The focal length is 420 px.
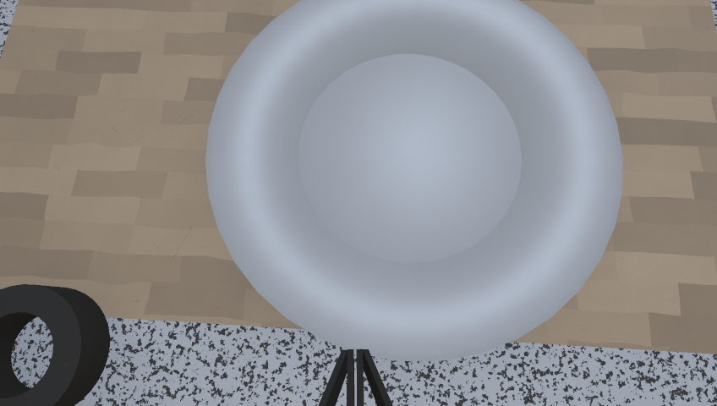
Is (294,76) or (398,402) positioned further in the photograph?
(294,76)

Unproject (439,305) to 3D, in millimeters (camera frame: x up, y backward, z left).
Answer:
(-42, -173, -33)

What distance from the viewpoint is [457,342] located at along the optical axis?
6.55 inches

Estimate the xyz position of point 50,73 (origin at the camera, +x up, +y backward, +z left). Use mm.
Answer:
(68, -219, 161)

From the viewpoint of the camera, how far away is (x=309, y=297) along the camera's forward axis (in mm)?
173

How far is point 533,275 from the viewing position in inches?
6.87

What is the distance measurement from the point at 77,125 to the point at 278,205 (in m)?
0.115

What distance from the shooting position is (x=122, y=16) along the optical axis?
0.744ft

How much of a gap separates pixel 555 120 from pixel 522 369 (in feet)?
0.367

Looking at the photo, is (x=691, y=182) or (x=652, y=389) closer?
(x=652, y=389)

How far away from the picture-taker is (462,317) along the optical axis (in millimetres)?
171

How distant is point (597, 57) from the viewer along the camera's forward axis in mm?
214

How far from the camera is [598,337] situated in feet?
0.588

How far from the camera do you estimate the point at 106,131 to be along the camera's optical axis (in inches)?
8.24

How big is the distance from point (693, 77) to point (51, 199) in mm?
321

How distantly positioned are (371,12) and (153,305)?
0.174 meters
